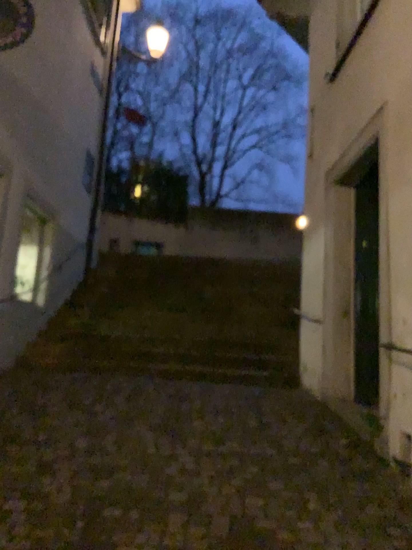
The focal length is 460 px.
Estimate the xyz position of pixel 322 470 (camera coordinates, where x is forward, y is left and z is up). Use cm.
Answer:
(285, -72, -123)

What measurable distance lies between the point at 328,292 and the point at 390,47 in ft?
7.33

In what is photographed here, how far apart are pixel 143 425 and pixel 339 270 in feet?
7.70

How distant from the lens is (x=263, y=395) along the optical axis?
4.56m

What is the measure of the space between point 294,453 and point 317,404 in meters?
1.37

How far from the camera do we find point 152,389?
15.1 ft

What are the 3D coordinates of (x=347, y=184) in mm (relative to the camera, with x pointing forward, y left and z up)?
(4445, -1364, 806)

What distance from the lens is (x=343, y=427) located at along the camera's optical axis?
366cm

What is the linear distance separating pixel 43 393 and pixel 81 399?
415mm

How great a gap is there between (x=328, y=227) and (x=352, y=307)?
2.83ft

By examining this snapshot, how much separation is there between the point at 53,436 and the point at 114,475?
773 millimetres

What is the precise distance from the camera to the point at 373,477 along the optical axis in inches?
111

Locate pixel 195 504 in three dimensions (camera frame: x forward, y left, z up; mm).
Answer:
(2289, 49, -1162)

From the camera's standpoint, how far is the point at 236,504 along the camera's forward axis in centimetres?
231

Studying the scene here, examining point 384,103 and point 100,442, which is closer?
point 100,442

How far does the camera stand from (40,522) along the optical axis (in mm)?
2064

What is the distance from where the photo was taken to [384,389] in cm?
311

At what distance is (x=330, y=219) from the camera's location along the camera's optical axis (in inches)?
184

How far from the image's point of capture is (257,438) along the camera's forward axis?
335cm
